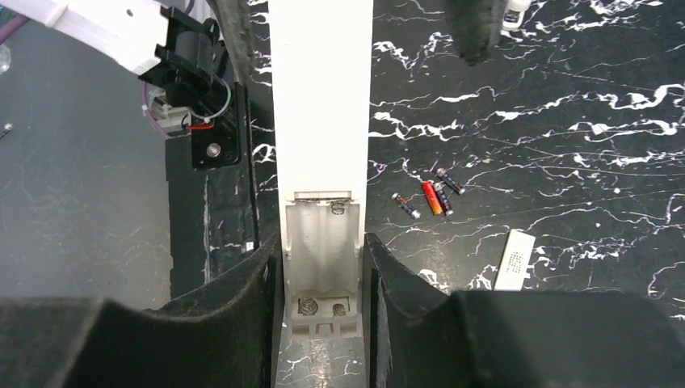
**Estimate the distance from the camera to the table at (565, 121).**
The depth is 43.9 cm.

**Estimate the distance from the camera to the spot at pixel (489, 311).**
The depth is 3.4 cm.

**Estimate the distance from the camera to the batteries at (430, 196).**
The depth is 43.4 cm.

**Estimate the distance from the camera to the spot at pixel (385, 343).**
The depth is 7.9 cm.

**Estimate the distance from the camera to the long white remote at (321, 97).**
The depth is 10.3 cm.

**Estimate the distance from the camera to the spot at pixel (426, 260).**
The depth is 42.8 cm.

